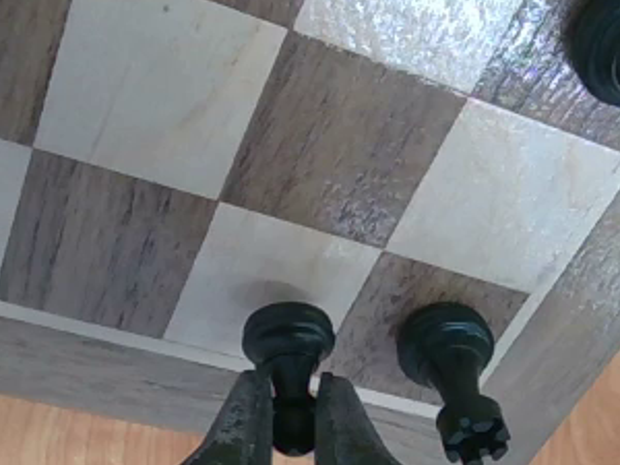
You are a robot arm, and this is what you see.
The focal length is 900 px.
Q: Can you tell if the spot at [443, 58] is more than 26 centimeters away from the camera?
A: nope
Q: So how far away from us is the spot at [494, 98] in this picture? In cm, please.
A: approximately 13.9 centimeters
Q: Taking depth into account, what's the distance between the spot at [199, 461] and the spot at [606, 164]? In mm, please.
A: approximately 86 millimeters
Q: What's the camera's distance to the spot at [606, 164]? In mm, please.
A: approximately 148 millimeters
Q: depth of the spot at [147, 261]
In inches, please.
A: approximately 5.9 inches
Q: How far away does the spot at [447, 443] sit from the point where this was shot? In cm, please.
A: approximately 14.4 centimeters
